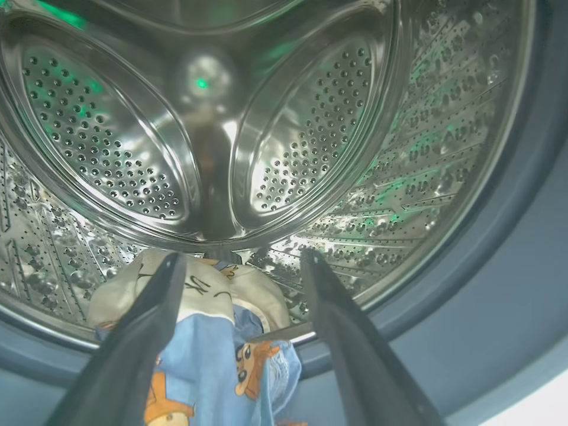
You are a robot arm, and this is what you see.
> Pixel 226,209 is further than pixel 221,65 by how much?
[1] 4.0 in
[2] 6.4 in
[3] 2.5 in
1
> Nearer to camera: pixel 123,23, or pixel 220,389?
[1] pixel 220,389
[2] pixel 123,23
1
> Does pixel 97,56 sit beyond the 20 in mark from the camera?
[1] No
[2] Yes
1
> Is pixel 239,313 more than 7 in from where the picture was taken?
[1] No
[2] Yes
2
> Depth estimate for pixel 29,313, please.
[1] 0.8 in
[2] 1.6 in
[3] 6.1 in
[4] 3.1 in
3
